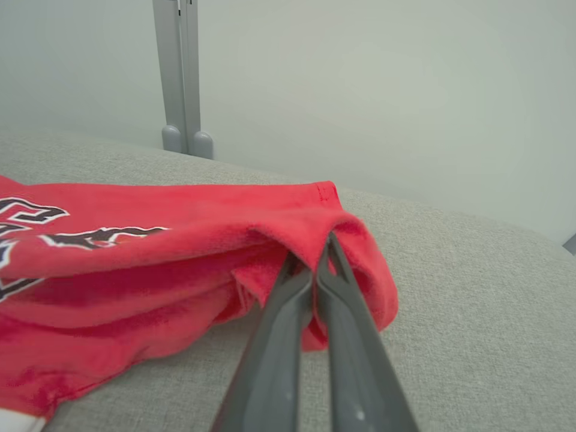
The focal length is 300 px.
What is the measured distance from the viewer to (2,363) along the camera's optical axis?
0.136 meters

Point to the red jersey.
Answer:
[100, 264]

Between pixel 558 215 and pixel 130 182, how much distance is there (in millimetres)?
850

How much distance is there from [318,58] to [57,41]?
0.486 m

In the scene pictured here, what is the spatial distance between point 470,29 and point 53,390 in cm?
63.0

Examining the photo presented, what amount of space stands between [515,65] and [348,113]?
28.7cm

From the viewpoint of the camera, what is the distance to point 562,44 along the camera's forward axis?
1.423ft

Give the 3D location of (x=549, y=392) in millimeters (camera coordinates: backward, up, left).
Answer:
(-193, -126, -185)

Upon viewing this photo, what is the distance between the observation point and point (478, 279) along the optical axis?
26.5 cm

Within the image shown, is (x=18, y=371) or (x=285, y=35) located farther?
(x=285, y=35)

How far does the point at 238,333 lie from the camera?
7.23 inches

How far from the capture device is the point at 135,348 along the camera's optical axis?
14.8cm

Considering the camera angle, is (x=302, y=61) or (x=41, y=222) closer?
(x=41, y=222)

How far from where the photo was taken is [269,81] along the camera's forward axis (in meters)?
0.543

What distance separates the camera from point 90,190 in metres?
0.225

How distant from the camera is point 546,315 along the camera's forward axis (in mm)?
247

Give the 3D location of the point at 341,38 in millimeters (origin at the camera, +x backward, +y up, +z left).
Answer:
(-481, 294, -88)
